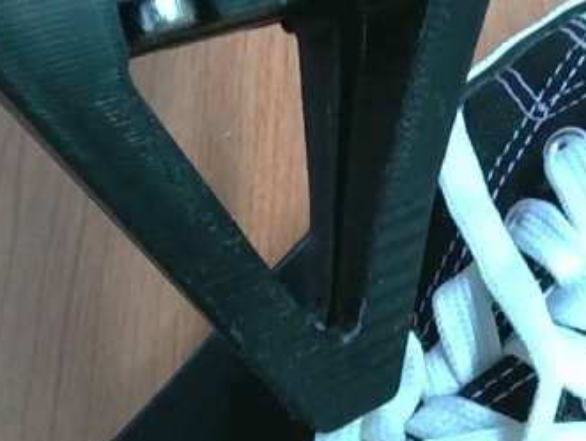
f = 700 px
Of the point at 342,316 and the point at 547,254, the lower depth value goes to the point at 342,316.
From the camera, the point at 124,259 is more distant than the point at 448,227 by 5.9 cm.
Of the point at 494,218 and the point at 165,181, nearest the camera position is the point at 165,181.
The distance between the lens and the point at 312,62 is 10.8 cm.
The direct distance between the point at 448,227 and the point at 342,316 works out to 3.9 cm.
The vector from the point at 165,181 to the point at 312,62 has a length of 4.0 cm.
